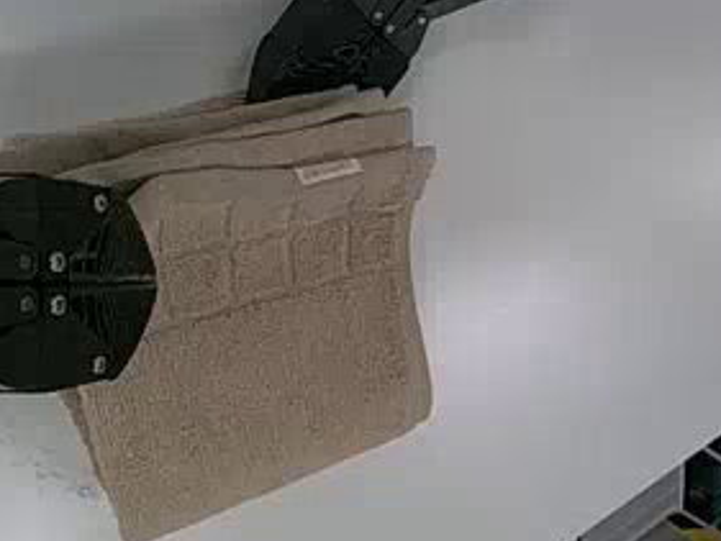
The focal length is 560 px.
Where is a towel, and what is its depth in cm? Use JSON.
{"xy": [270, 383], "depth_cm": 26.9}
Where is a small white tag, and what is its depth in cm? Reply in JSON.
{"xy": [316, 173], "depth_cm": 23.7}
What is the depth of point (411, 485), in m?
0.388
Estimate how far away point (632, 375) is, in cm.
45.9
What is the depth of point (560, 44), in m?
0.328
